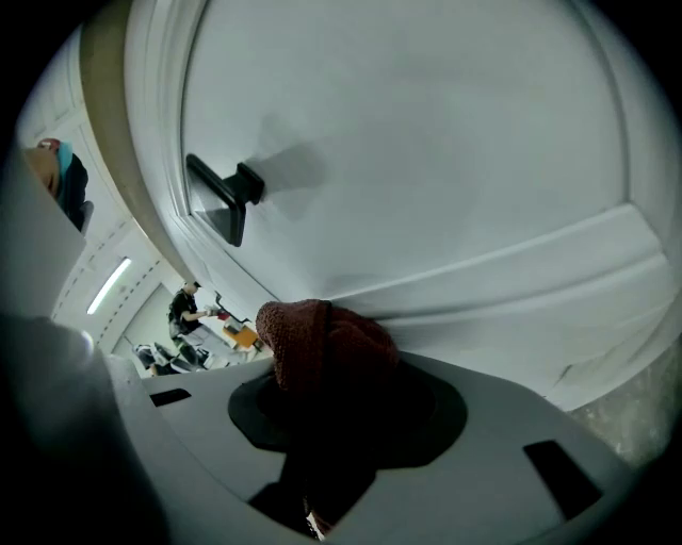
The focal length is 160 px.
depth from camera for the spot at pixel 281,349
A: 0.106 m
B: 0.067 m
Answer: B
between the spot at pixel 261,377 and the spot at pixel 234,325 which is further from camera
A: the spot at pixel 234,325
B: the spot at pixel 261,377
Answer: A
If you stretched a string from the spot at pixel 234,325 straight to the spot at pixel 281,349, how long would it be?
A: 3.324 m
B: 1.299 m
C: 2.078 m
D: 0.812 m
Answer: C
